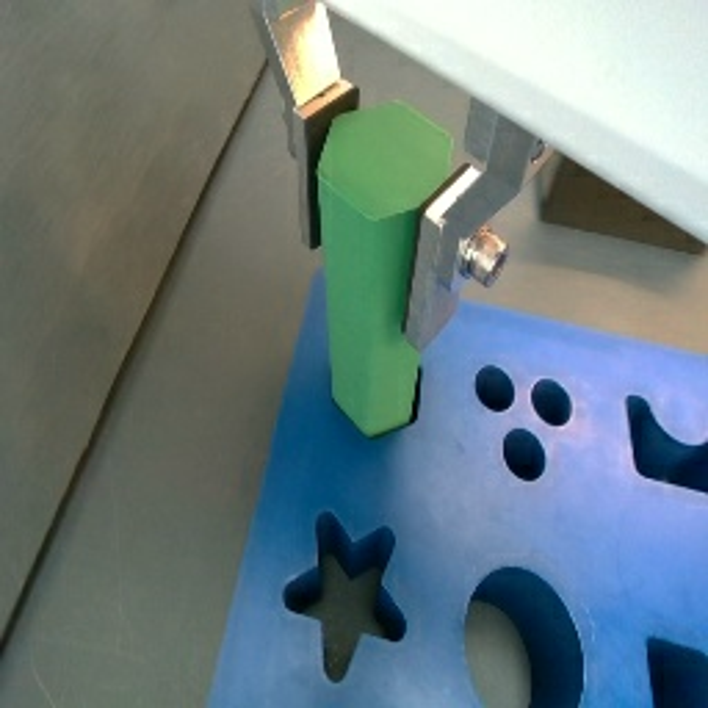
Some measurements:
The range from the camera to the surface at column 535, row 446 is 20 cm.
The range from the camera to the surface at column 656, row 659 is 17 cm.
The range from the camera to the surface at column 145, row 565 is 22 cm.
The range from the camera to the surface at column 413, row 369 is 18 cm.
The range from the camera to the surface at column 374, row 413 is 18 cm.
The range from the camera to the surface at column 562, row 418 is 21 cm.
